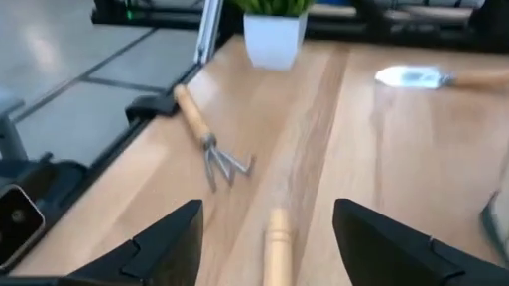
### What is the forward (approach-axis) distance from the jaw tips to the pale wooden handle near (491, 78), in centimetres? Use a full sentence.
The approach-axis offset between the TCP and the pale wooden handle near (491, 78) is 26.7 centimetres.

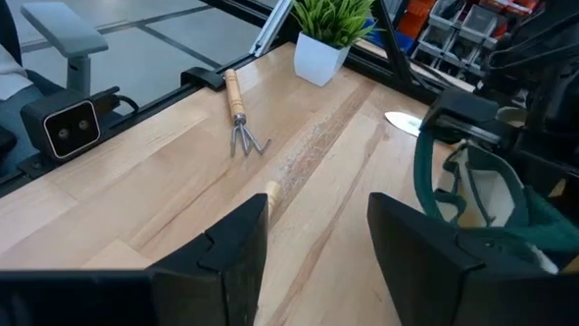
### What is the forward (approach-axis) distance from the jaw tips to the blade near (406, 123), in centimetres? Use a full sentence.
The approach-axis offset between the TCP and the blade near (406, 123) is 36.3 centimetres.

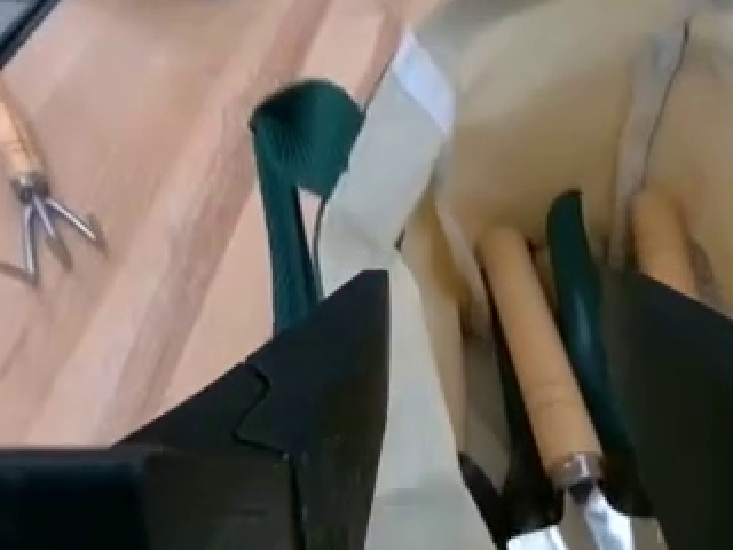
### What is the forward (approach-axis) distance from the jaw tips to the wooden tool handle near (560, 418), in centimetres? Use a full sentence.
The approach-axis offset between the TCP and the wooden tool handle near (560, 418) is 8.0 centimetres.

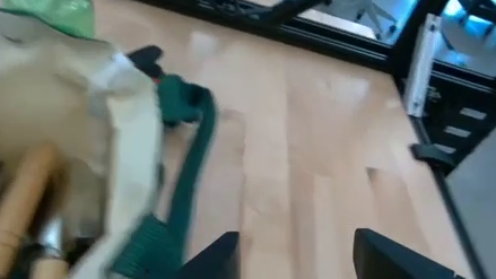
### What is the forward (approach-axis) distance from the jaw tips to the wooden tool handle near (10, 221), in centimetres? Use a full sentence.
The approach-axis offset between the TCP and the wooden tool handle near (10, 221) is 7.2 centimetres.

